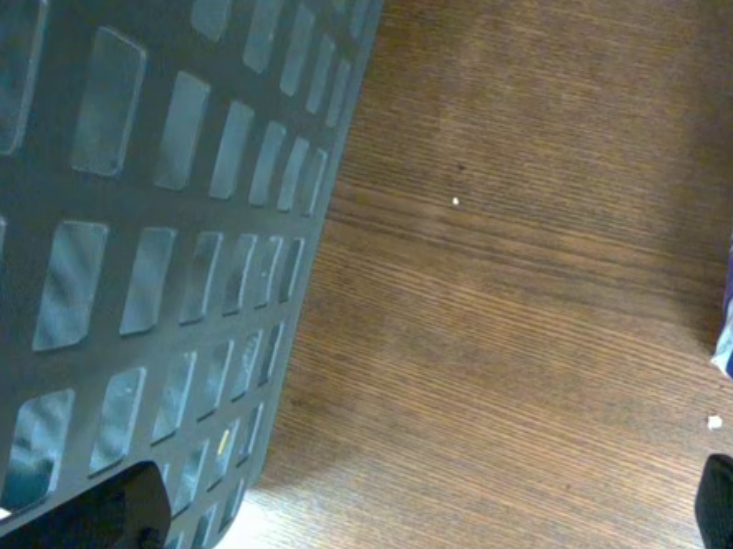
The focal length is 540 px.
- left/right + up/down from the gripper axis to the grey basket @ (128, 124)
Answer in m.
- 0.064 m left, 0.056 m up.
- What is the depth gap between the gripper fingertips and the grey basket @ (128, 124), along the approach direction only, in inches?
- 1.8 in.
